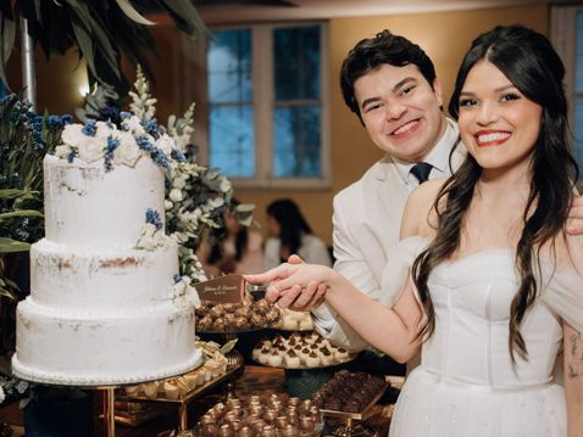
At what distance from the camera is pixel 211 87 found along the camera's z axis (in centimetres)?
1064

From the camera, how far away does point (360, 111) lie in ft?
9.43

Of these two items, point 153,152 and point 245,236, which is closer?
point 153,152

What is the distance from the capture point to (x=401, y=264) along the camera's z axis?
2.24 m

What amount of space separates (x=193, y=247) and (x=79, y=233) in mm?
851

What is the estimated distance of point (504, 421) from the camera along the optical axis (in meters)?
1.99

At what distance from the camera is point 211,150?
10722 millimetres

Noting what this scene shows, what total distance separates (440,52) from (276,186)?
2.51 metres

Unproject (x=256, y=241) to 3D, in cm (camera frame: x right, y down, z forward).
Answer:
(-32, 21, 779)

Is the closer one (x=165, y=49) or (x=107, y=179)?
(x=107, y=179)

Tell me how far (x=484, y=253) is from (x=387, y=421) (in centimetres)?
95

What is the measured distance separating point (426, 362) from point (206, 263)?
5.42 meters

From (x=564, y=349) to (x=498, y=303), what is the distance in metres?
0.20

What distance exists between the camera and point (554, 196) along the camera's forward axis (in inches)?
77.7

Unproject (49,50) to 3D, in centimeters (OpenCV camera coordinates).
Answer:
(-96, -67, 338)

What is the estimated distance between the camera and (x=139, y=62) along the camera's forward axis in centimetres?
340

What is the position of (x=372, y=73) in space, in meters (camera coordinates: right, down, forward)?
(0.26, -0.47, 2.74)

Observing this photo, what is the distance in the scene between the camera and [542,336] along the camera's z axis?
198cm

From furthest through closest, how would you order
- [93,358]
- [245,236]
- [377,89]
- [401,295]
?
[245,236], [377,89], [401,295], [93,358]

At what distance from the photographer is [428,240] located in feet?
7.28

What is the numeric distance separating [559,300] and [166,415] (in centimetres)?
144

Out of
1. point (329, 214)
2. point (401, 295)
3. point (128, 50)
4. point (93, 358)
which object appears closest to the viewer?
point (93, 358)

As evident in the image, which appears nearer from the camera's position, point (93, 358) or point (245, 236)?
point (93, 358)
